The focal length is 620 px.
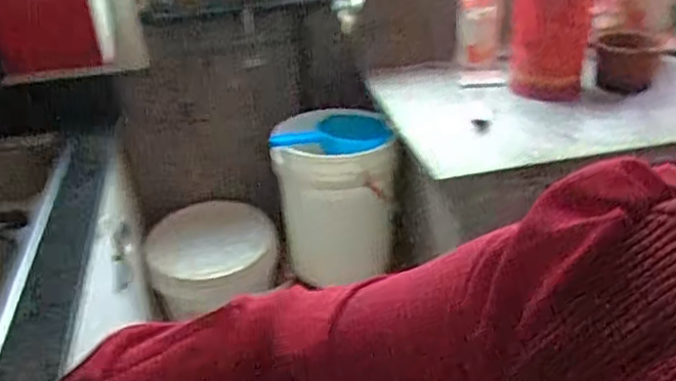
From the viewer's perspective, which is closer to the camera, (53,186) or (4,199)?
(53,186)

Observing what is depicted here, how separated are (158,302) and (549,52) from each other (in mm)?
977

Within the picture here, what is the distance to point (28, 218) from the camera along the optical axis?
3.593ft

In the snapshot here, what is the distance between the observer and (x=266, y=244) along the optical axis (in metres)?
1.527

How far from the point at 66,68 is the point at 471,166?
90.9 centimetres

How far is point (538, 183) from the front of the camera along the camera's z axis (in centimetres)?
114.0

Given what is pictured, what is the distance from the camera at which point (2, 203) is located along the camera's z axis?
148.8 centimetres

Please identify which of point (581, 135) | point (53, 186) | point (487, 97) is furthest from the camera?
point (487, 97)

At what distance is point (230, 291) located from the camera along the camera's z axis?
149.8 cm

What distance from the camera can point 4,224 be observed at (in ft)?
3.525

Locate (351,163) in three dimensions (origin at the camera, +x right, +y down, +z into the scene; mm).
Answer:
(30, -58, 1341)

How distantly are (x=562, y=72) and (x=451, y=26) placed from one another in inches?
20.44

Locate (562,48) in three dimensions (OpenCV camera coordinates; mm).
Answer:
(469, -296, 1301)

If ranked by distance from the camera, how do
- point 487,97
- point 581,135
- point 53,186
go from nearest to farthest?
point 53,186 < point 581,135 < point 487,97

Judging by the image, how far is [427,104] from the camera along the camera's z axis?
1393 millimetres

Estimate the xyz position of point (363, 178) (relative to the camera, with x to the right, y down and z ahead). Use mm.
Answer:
(56, -26, 1393)

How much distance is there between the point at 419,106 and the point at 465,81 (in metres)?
0.130

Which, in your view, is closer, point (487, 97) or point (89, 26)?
point (89, 26)

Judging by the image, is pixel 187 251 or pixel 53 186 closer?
pixel 53 186

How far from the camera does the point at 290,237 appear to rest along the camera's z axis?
1.478 meters

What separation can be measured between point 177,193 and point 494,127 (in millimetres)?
842

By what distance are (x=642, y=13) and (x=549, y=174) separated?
0.531 meters

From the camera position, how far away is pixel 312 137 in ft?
4.878
